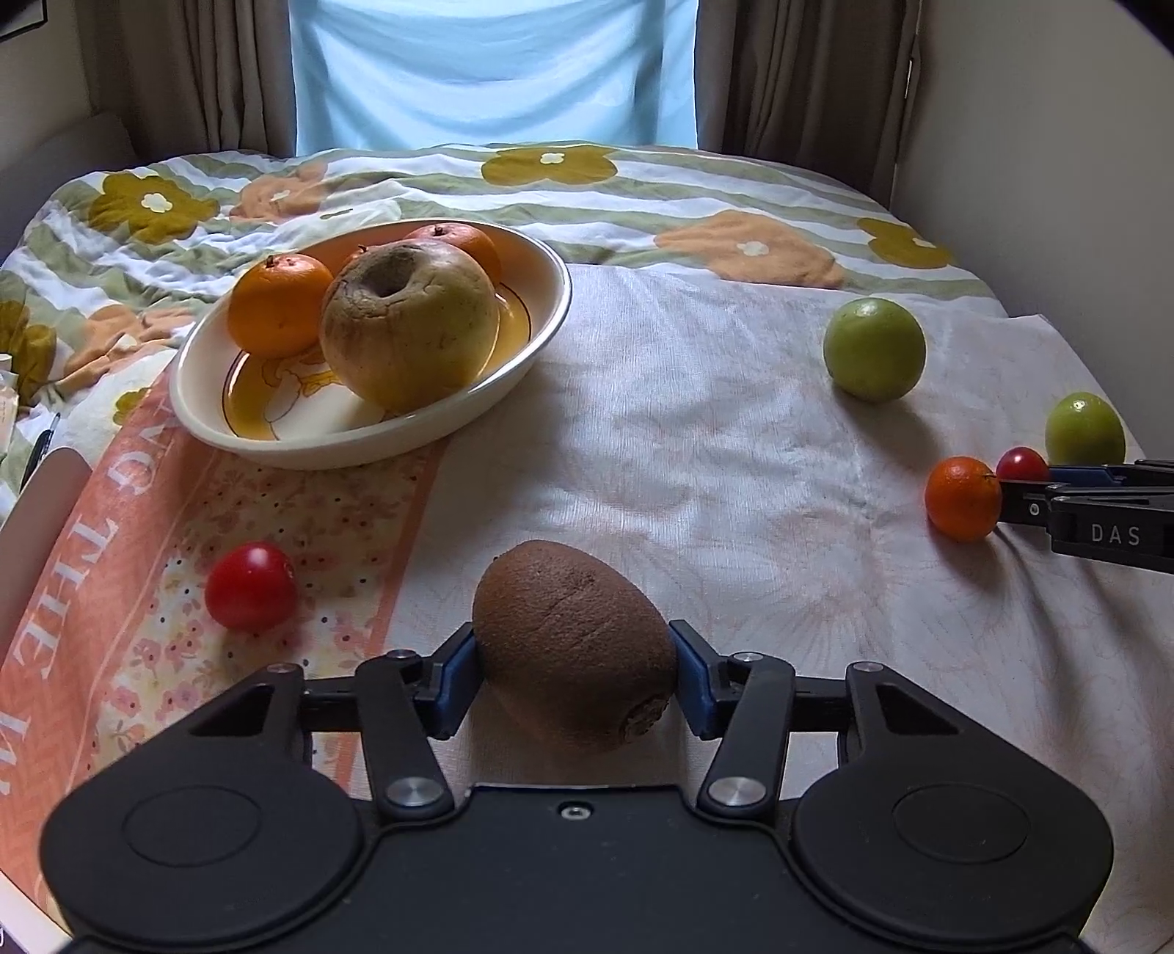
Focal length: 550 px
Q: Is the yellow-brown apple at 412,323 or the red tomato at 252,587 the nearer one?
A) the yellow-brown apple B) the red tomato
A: B)
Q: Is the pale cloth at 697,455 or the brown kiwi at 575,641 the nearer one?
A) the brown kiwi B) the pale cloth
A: A)
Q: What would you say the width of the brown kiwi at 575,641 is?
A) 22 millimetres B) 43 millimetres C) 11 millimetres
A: B)
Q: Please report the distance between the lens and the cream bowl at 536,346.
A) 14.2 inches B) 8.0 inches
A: B)
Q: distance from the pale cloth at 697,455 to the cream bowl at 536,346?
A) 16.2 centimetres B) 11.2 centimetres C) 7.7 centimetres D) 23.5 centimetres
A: C)
